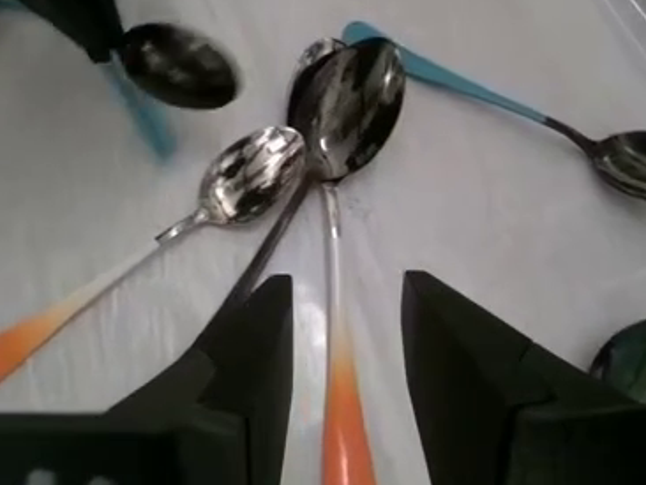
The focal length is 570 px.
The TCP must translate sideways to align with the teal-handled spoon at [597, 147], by 143 millimetres to the right.
